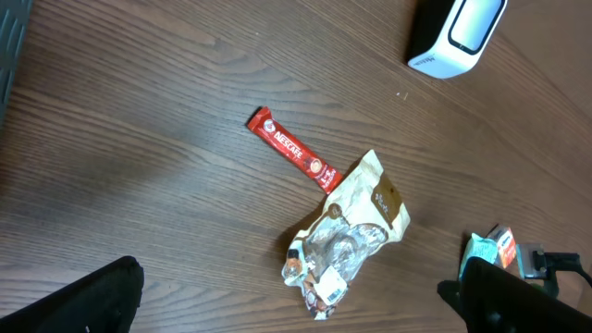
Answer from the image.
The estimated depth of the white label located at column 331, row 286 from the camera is 42 centimetres.
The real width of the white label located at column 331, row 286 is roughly 4 centimetres.
